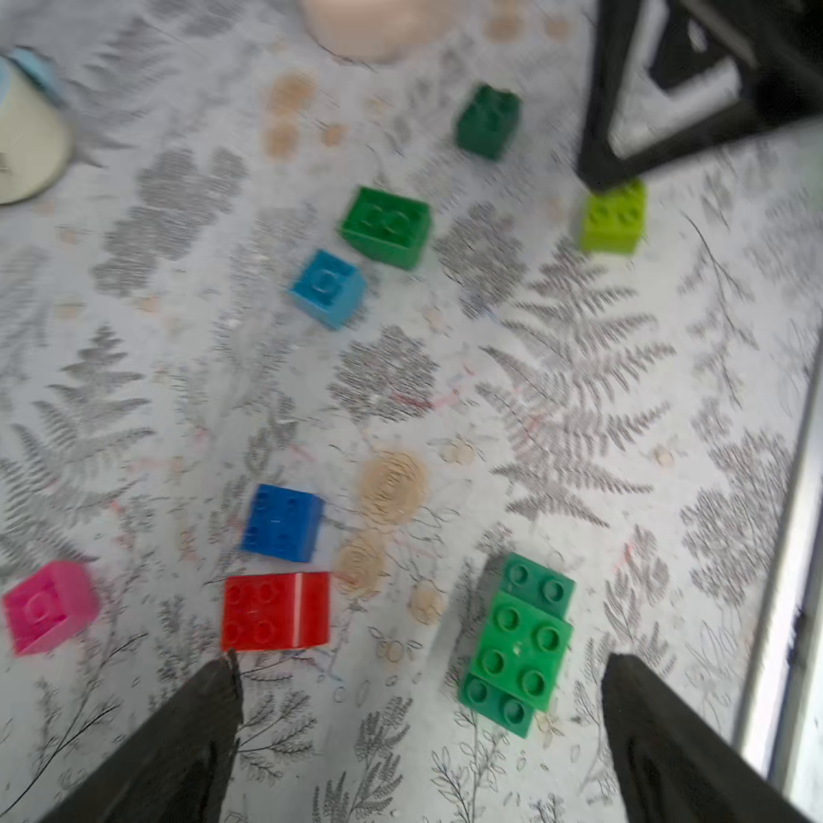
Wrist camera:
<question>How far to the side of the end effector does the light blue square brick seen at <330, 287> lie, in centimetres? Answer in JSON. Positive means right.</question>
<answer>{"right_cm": -4.8}</answer>
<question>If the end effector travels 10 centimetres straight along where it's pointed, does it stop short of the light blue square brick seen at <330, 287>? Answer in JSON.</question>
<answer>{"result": true}</answer>
